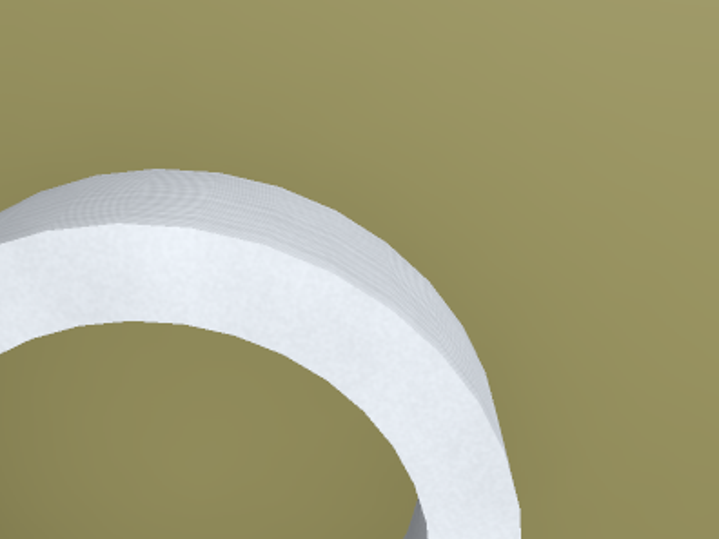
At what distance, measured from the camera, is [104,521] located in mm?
161

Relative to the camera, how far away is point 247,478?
0.16 m

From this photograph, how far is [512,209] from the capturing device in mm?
141

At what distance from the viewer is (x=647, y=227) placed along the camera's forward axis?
0.464 feet

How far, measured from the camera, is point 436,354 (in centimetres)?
12.2

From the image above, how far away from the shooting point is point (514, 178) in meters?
0.14

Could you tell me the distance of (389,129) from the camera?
0.14 meters

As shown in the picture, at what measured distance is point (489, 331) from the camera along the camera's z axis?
14.8 cm
